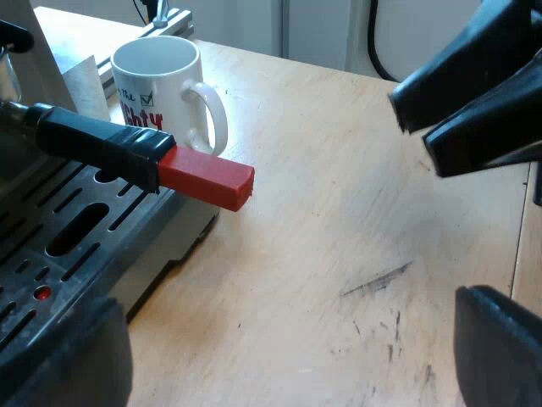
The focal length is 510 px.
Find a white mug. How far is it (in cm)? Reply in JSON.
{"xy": [161, 89], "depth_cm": 45.4}
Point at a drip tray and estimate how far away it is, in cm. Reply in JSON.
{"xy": [59, 225], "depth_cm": 36.4}
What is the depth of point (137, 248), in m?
0.354
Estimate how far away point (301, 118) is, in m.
0.571
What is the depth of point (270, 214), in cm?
45.7
